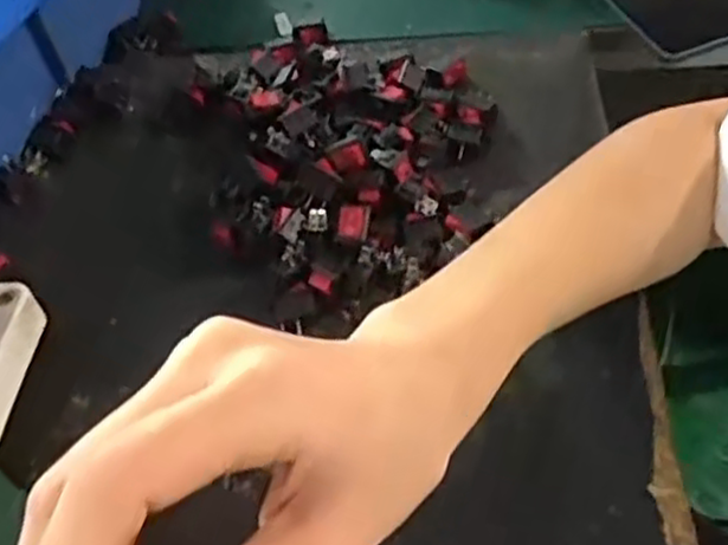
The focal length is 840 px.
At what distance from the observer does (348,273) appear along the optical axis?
376 mm

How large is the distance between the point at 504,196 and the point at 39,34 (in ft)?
0.865

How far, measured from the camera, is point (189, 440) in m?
0.173

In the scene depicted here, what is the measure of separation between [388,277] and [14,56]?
0.246m

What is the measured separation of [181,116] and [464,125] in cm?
15.7

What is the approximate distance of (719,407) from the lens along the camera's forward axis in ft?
3.597

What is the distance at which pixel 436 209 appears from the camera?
396 mm

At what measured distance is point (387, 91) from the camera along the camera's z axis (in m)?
0.447

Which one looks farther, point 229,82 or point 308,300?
point 229,82

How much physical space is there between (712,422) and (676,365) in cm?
10.1

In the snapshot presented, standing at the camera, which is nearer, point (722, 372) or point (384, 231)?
point (384, 231)

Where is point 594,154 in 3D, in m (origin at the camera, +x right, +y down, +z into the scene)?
(0.099, -0.050, 0.349)

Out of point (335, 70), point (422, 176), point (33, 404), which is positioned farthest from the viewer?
point (335, 70)

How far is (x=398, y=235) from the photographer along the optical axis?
0.391 metres

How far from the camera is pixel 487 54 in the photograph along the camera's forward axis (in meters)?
0.482

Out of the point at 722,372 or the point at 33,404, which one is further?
the point at 722,372

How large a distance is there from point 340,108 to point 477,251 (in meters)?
0.171

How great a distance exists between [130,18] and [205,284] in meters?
0.214

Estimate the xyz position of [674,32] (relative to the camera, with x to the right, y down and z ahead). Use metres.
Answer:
(0.218, -0.169, 0.565)

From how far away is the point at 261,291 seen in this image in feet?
1.274

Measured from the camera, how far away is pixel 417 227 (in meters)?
0.392

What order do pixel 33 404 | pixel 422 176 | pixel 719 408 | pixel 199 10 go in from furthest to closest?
pixel 719 408
pixel 199 10
pixel 422 176
pixel 33 404

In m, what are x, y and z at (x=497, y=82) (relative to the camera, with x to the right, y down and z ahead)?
(0.076, -0.108, 0.463)
